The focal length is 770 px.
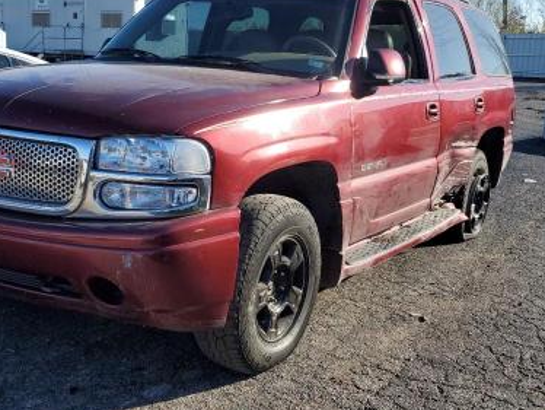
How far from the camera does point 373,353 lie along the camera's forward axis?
4031 mm

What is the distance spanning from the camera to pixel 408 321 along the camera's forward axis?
452 centimetres

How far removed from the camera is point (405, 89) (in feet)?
15.1

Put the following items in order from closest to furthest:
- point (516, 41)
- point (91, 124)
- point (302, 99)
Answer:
1. point (91, 124)
2. point (302, 99)
3. point (516, 41)

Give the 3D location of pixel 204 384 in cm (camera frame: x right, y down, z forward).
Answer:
(-32, 83, 358)

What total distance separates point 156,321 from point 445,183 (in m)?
2.88

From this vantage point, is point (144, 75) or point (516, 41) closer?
point (144, 75)

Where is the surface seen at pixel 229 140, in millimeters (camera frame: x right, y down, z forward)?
(-177, -265, 3140)

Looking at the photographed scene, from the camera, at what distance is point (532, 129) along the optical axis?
50.6ft

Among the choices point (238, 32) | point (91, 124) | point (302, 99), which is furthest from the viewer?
point (238, 32)

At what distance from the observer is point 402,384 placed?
3677 millimetres

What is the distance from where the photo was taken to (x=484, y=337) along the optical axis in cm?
432

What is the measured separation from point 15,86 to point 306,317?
1.80 metres

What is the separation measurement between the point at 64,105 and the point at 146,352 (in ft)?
4.51

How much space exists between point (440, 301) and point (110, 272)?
263cm

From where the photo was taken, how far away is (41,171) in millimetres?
3120

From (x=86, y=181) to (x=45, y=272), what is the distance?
398 millimetres

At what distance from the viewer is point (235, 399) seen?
3453 millimetres

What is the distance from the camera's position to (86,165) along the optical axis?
3024mm

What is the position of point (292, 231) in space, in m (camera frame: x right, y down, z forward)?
(0.09, 0.12, 3.57)

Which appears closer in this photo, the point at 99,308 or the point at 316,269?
the point at 99,308

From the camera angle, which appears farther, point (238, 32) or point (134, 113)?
point (238, 32)

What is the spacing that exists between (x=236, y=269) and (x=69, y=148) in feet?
2.79
